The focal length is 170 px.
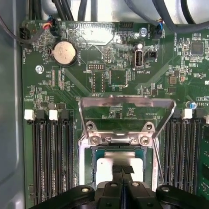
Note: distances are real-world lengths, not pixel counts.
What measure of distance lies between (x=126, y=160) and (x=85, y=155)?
3.9 centimetres

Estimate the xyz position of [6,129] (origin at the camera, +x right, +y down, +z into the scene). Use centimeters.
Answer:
(-8.1, 2.1, 14.4)

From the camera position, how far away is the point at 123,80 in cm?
16.3

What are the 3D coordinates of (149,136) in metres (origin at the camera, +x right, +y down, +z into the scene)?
(0.043, 0.031, 0.162)

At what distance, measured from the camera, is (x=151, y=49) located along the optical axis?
0.530 ft

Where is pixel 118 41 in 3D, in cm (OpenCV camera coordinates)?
(1.3, -5.8, 16.1)

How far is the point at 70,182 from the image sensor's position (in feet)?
0.550

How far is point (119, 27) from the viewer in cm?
16.0

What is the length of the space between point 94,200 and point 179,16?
0.181m

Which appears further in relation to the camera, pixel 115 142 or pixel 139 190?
pixel 115 142

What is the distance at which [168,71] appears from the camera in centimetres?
16.2

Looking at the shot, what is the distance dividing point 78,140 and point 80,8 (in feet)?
0.428

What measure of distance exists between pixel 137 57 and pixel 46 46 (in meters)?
0.085

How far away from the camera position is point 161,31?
0.146m

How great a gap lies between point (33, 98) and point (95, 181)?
0.320 ft

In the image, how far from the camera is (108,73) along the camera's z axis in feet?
0.535

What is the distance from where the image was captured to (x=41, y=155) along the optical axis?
0.166 metres

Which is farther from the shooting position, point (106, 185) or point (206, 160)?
point (206, 160)

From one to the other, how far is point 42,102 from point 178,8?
16.3 cm

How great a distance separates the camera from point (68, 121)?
0.518 ft

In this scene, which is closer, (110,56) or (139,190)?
(139,190)
